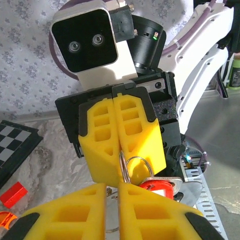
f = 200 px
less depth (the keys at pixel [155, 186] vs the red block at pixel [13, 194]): the keys
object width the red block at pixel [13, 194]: 4 cm
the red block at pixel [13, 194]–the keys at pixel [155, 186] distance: 50 cm
